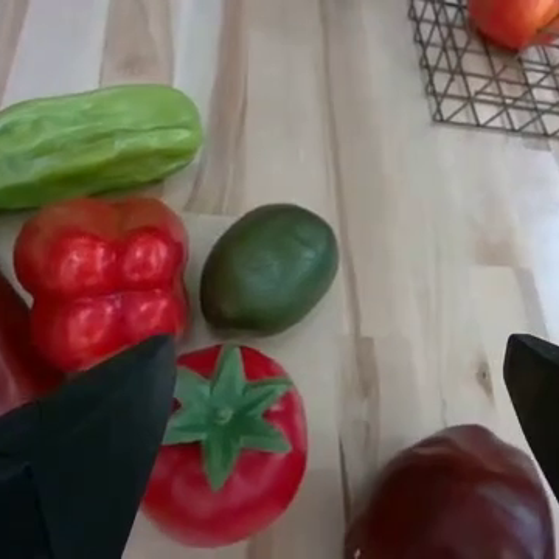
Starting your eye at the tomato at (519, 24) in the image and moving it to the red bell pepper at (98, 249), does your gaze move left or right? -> Left
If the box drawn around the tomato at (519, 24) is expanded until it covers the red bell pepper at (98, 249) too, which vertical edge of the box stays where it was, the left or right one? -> Right
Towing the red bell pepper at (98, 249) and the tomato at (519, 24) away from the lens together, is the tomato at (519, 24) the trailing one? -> No
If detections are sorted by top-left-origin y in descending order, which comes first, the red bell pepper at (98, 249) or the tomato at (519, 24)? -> The red bell pepper
